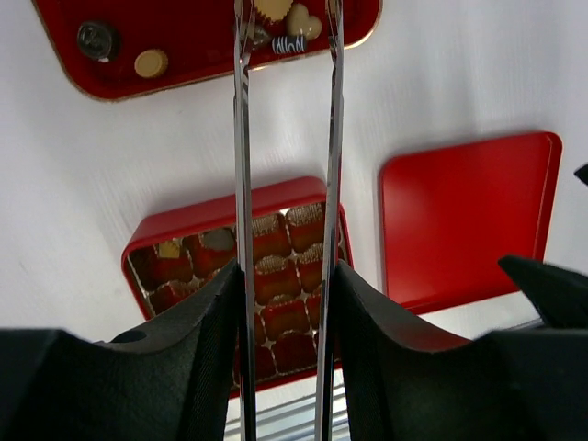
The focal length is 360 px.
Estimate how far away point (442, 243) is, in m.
0.38
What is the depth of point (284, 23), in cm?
27.6
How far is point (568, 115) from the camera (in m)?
0.35
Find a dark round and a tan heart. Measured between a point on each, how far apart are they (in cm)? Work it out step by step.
Dark round: pixel (98, 40), depth ~ 25.3 cm
Tan heart: pixel (300, 23), depth ~ 27.1 cm
Gap across the image ~ 14.5 cm
Depth gap = 27.1 - 25.3 = 1.8 cm
Straight-line distance = sqrt(gap across the image**2 + depth gap**2) = sqrt(14.5**2 + 1.8**2) = 14.6 cm
